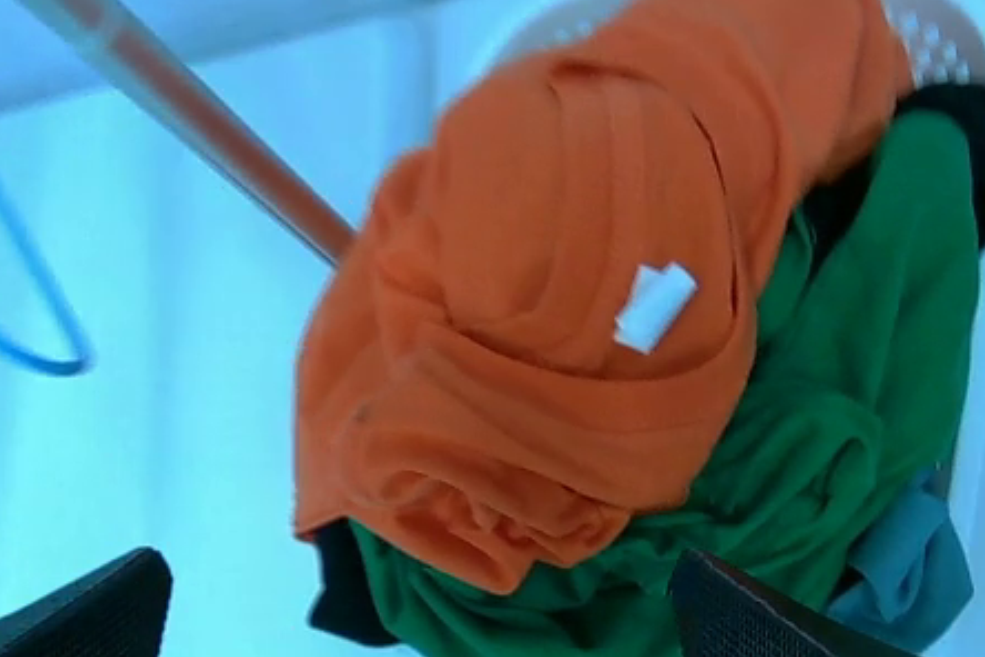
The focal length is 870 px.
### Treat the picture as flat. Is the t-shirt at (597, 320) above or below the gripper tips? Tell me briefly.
In the picture, the t-shirt at (597, 320) is above the gripper tips.

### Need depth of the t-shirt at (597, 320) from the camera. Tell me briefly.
It's roughly 0.281 m from the lens.

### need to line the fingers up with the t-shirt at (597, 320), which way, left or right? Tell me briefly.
Right, as far as I can tell.

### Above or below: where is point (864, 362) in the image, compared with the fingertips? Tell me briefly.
Point (864, 362) appears above the fingertips in the image.

